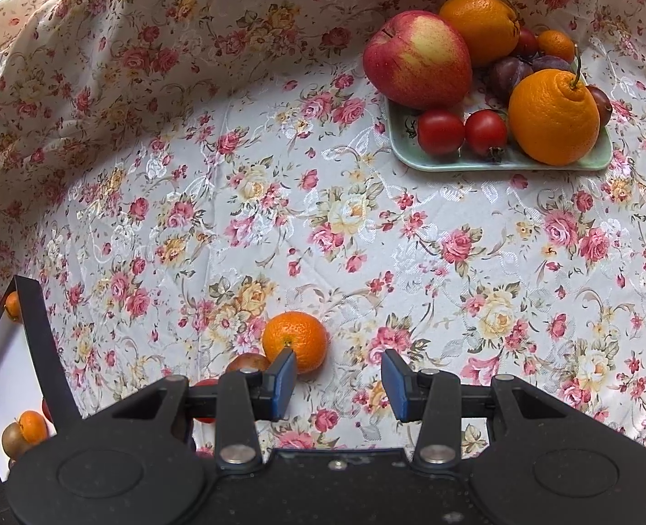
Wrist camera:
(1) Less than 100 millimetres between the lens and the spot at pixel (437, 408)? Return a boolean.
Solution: True
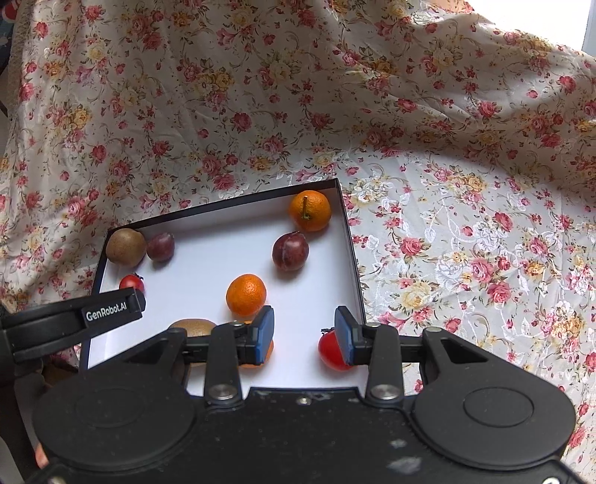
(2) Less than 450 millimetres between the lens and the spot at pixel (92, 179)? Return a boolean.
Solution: True
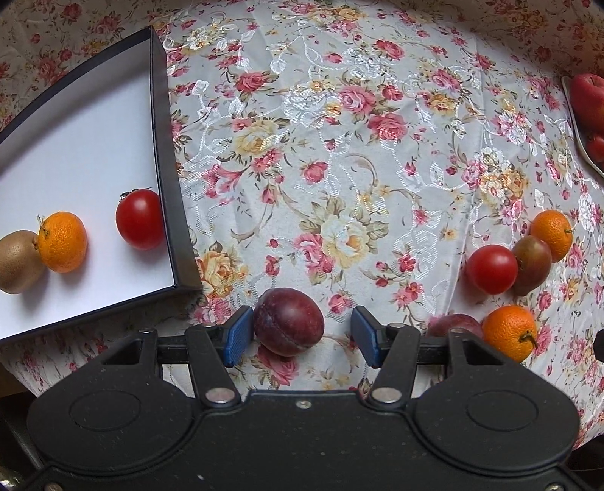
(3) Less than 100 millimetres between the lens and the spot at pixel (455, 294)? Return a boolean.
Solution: False
